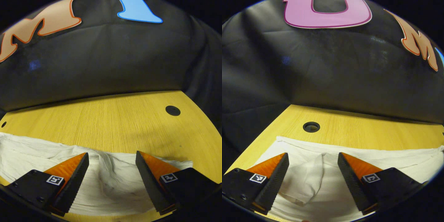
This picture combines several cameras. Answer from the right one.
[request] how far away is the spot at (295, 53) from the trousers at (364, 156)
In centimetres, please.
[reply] Around 38.6 cm, point to point.
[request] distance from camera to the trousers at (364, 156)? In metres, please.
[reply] Maybe 0.201 m.
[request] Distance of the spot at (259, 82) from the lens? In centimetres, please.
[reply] 28.8 cm.
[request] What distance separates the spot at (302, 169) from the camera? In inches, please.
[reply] Estimated at 6.2 in.
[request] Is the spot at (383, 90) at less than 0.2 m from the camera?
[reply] No
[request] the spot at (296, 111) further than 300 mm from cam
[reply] Yes
